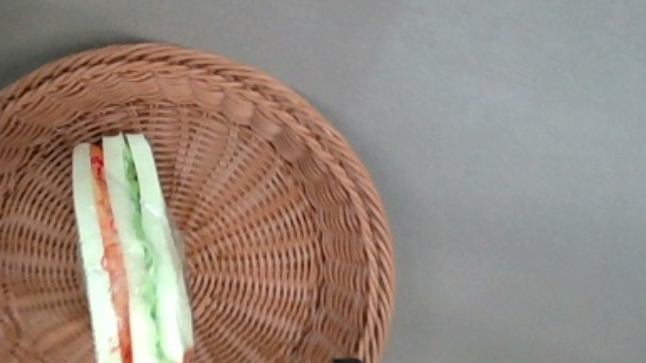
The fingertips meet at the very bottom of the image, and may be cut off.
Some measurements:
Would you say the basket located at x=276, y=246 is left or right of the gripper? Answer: right
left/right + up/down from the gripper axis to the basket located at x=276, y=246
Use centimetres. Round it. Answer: 4 cm to the right, 5 cm down
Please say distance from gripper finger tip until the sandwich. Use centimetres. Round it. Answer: 19 cm
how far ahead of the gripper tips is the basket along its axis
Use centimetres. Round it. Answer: 26 cm
